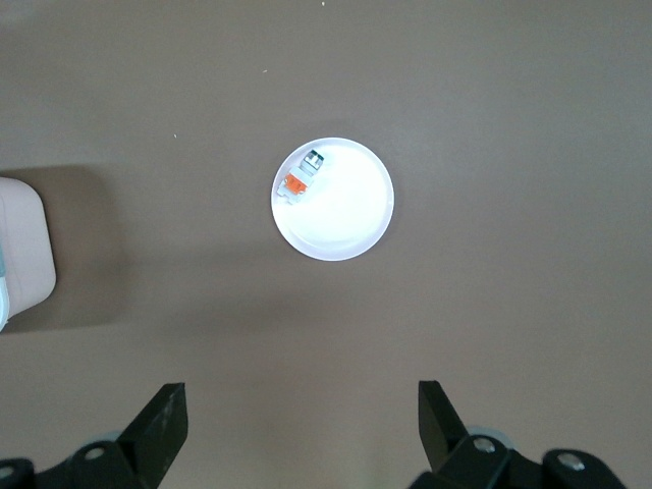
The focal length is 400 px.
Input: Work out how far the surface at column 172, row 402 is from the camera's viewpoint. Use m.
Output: 0.135
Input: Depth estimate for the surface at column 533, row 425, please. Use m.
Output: 0.657
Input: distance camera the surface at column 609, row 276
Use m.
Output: 0.622
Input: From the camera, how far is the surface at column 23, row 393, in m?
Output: 0.655
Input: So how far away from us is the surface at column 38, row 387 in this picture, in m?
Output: 0.653
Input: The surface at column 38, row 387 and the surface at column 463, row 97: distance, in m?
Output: 0.829
